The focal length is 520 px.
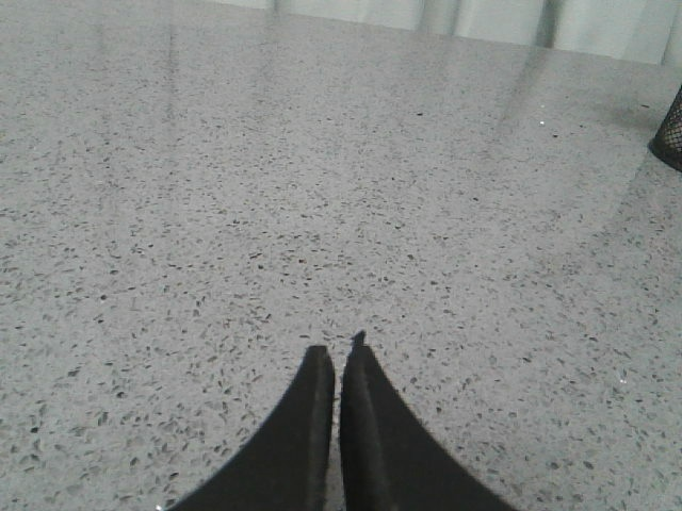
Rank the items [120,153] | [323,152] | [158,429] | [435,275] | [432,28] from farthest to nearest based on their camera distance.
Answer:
[432,28], [323,152], [120,153], [435,275], [158,429]

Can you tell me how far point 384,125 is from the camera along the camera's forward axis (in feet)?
1.139

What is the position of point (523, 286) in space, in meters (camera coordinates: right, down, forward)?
(0.078, 0.022, 0.225)

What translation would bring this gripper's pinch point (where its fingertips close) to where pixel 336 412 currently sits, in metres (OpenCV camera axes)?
(-0.001, 0.019, 0.037)

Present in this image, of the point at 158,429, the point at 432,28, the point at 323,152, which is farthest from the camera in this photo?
the point at 432,28

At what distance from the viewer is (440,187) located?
0.287m

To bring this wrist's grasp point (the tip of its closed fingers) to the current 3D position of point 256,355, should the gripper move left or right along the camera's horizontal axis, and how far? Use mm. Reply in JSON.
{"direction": "left", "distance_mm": 28}

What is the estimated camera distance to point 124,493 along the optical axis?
0.438 feet

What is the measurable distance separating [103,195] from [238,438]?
13.9cm

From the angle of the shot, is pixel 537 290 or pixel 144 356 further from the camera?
pixel 537 290

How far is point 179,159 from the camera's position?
0.273 meters

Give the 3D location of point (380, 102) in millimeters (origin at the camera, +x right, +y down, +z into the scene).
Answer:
(28, -95, 380)

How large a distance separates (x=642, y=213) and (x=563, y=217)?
0.054m

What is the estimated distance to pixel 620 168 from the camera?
0.343 m

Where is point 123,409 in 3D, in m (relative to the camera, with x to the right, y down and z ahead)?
(-0.063, 0.050, 0.152)

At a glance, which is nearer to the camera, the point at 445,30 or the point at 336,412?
the point at 336,412

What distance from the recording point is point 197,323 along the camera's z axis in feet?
0.599

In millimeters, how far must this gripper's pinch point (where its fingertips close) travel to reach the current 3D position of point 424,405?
62

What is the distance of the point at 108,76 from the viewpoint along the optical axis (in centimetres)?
34.8

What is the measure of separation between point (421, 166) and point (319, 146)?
6.1 cm

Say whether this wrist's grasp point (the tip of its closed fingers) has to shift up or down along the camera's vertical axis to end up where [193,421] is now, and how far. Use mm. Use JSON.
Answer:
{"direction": "down", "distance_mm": 21}

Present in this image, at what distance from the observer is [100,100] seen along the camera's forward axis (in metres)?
0.317

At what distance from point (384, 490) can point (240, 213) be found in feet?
0.614

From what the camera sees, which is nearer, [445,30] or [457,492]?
[457,492]

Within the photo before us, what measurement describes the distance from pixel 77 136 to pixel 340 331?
0.185m

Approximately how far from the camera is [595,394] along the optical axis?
18.1 cm

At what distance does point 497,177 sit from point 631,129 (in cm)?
17.1
